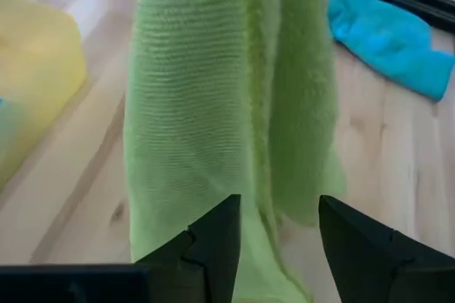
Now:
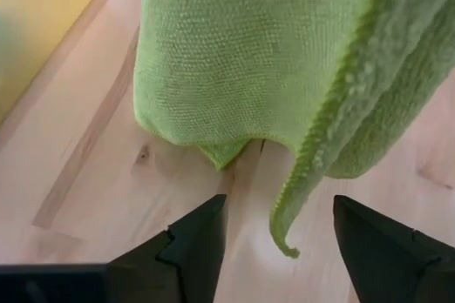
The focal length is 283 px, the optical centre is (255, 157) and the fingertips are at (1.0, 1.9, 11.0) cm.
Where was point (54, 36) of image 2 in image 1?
[50, 113]
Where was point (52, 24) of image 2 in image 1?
[49, 104]
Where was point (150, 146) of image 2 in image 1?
[124, 204]
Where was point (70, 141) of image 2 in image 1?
[58, 202]
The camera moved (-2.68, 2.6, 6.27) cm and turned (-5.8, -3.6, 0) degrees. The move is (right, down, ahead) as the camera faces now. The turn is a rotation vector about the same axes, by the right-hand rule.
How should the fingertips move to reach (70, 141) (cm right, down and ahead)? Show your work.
In image 1: (58, 202)
Lens distortion: small
Without the rotation = (58, 202) rotated by (5.8, 3.6, 0) degrees = (85, 172)
Disparity in y = 172 - 141 = 31 px
Pixels from centre = 172 - 157 = 15 px
Depth = (focal length · move down - pixels from centre · move ahead) / disparity = (283 · 2.6 - 15 · 6.27) / 31 = (735.8 - 94.05) / 31 = 641.75 / 31 = 20.7 cm
Right of the camera ≈ -13.7 cm
Down from the camera ≈ -1.2 cm
Offset = (right, down, depth) - fingertips = (-13.7, -1.2, 20.7) - (1.0, 1.9, 11.0) = (-14.7, -3.1, 9.7) cm
Between the fingers? no
